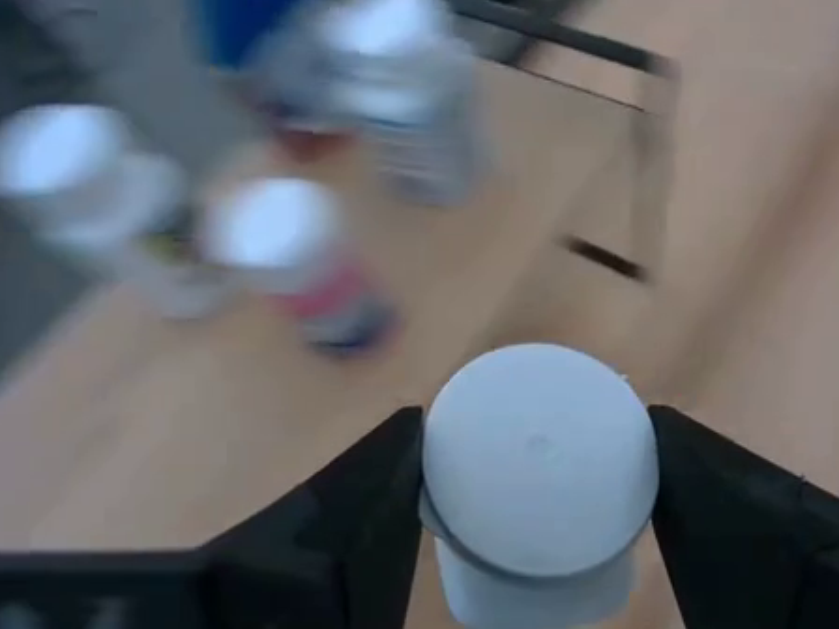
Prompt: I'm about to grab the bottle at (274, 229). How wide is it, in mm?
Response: 36

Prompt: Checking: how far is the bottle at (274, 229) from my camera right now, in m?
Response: 0.207

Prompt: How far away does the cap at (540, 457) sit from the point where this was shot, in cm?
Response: 9.7

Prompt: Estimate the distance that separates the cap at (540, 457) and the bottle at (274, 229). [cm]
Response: 14.8

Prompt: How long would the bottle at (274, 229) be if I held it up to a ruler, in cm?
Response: 8.2

